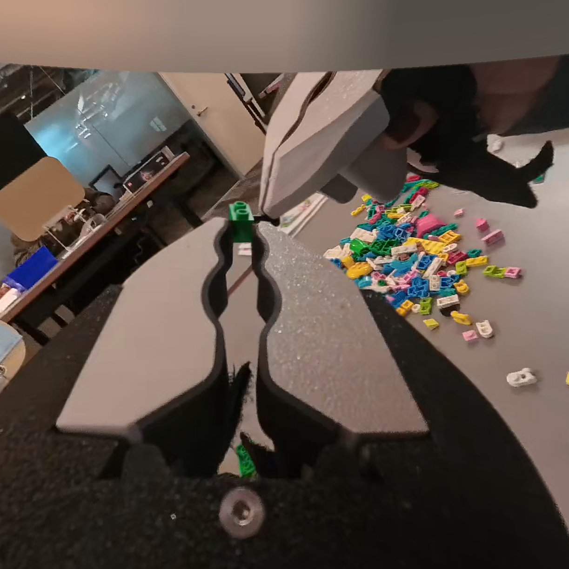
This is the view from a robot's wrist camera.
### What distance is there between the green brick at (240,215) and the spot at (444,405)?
9cm

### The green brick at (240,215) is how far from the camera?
13cm

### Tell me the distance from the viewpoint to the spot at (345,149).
13cm

